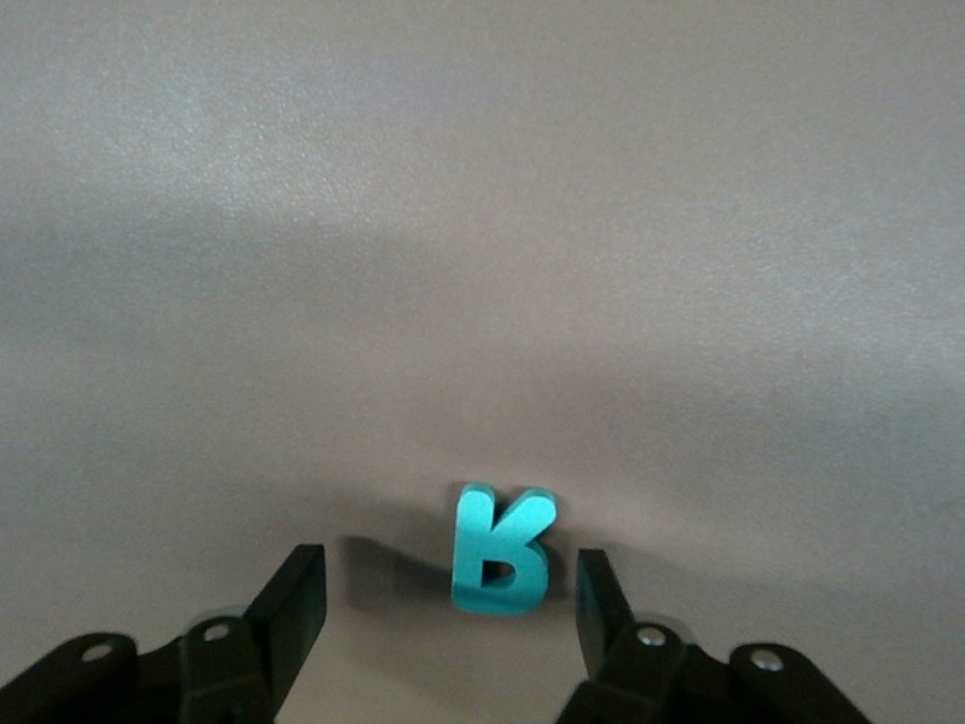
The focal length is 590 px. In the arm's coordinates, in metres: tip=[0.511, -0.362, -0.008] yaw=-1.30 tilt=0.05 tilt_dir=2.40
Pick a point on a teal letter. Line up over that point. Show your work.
Teal letter: pixel (502, 549)
Where the gripper would land: (450, 589)
Gap right in the picture: about 0.015 m
Gap up in the picture: about 0.017 m
Picture right, in the arm's axes = (cos(yaw), sin(yaw)) = (cos(-1.30), sin(-1.30)) = (0.267, -0.964)
Picture up, in the arm's axes = (-sin(yaw), cos(yaw)) = (0.964, 0.267)
Move = gap right * picture right + gap up * picture up = 0.015 * (0.267, -0.964) + 0.017 * (0.964, 0.267) = (0.020, -0.010) m
Goal = tip + move = (0.511, -0.362) + (0.020, -0.010) = (0.531, -0.372) m
Length of the move = sqrt(0.020^2 + (-0.010)^2) = 0.022 m
Lined up before moving (within 0.02 m)? 0.022 >= 0.02, so no
